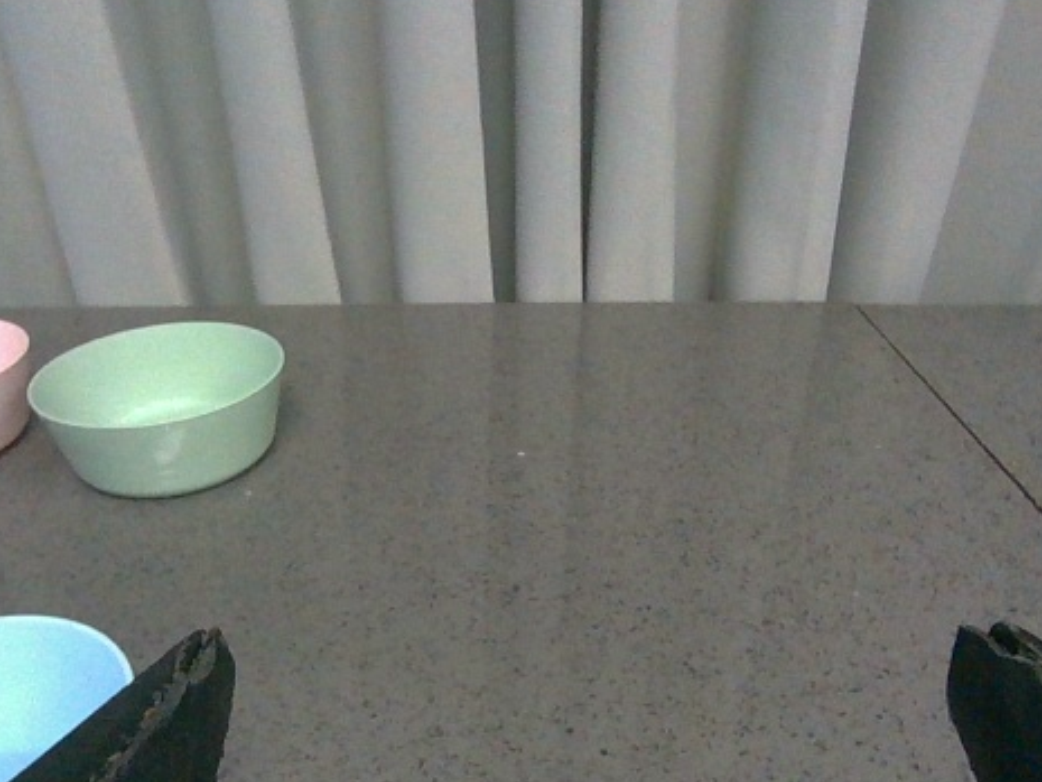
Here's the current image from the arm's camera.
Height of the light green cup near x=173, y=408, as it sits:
0.04 meters
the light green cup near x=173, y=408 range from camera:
0.48 meters
